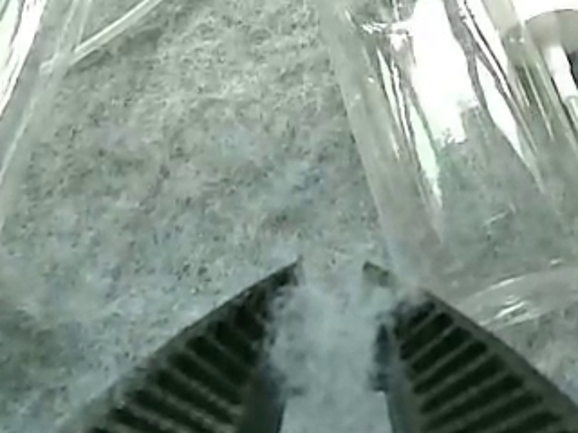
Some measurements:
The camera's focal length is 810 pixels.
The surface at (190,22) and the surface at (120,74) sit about 2.2 cm from each other.
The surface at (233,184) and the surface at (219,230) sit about 1.1 cm from each other.
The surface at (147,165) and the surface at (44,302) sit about 3.7 cm from each other.
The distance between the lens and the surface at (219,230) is 18.3 cm.
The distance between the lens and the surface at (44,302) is 17.9 cm.
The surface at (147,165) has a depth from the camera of 19.0 cm.
